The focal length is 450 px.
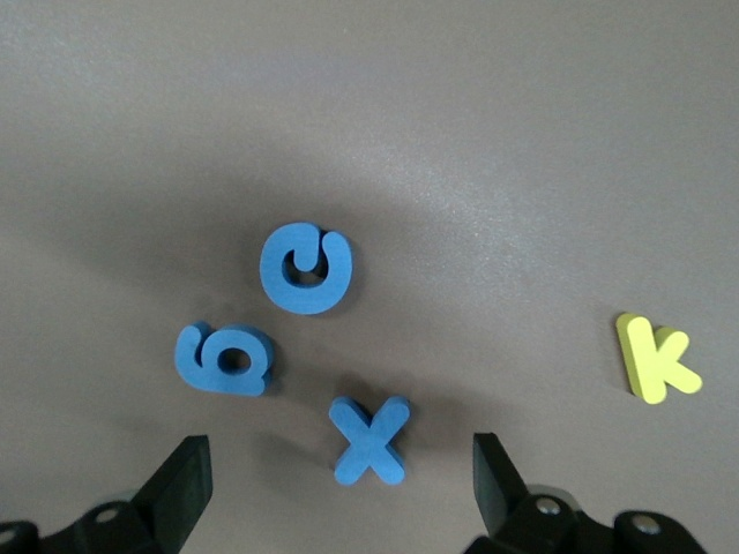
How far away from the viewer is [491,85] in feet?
0.499

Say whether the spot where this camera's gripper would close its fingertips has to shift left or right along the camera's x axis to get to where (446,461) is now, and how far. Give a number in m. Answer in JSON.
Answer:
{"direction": "right", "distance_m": 0.039}

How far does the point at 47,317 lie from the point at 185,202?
0.065 m

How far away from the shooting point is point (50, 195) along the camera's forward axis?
15.3 cm

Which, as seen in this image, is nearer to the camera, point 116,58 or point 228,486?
point 116,58

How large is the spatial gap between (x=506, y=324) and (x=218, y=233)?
10.8 centimetres

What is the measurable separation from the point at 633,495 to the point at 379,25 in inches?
7.78

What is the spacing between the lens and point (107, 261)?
15.6 centimetres

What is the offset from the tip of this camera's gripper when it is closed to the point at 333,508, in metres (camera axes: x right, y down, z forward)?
(-0.004, 0.028, 0.006)

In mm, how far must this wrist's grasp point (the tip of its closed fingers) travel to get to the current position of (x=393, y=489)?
29

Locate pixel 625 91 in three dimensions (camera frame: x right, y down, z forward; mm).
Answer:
(88, -65, 153)

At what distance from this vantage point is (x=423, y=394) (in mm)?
165

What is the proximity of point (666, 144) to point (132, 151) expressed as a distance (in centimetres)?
18.6

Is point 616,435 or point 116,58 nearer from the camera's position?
point 116,58

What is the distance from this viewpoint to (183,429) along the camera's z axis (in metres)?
0.165

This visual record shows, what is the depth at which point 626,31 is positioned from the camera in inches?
5.94

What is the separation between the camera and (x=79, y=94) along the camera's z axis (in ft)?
0.489

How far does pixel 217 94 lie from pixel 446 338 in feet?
0.382

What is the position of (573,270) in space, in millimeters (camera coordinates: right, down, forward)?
(73, -3, 161)

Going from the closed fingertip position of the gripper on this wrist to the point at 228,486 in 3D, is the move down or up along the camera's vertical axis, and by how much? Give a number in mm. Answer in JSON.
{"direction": "down", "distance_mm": 19}

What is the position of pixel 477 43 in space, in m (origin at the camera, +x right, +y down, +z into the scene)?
(0.036, -0.080, 0.150)

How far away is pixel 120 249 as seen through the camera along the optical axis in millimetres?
156

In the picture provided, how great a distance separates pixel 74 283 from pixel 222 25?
0.337 ft

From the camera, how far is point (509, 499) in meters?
0.113
